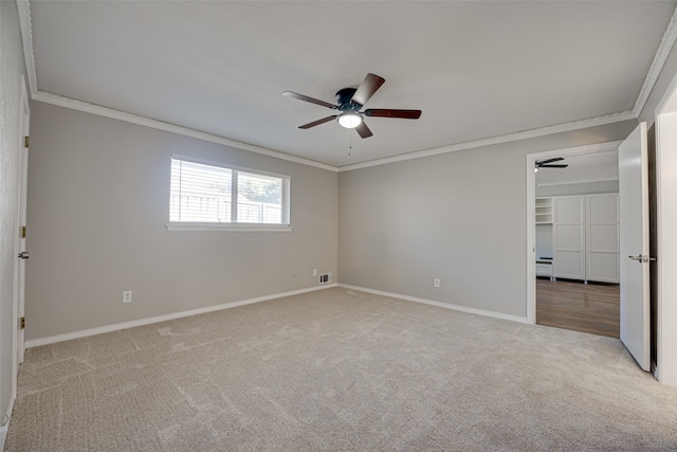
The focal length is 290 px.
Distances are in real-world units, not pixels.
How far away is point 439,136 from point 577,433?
130 inches

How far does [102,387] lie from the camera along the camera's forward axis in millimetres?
2043

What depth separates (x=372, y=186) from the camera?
5.35m

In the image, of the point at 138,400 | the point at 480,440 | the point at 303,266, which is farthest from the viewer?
the point at 303,266

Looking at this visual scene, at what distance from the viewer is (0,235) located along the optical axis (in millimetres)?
1421

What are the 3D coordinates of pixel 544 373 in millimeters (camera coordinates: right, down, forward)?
(1660, 1186, 2352)

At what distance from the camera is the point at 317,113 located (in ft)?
10.5

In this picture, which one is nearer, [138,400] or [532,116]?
[138,400]

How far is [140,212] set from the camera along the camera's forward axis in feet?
11.1

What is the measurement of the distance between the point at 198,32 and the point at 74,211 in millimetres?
2346

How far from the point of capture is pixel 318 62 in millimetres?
2229

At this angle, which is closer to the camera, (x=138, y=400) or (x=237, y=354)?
(x=138, y=400)

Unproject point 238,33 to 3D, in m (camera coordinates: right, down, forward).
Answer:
(-0.66, -1.28, 1.93)

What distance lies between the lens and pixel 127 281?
10.8 feet

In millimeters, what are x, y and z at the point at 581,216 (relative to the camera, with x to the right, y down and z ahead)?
(5478, -215, 6578)

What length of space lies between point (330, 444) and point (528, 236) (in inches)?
133

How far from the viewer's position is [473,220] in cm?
417

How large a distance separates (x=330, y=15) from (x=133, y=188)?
9.59ft

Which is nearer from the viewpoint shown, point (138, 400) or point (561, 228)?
point (138, 400)

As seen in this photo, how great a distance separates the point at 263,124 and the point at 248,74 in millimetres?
1132

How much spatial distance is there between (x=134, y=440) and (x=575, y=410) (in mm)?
2612

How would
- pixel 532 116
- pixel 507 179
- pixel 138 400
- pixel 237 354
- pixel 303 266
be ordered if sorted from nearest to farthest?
pixel 138 400, pixel 237 354, pixel 532 116, pixel 507 179, pixel 303 266

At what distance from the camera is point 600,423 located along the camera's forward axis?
1728mm
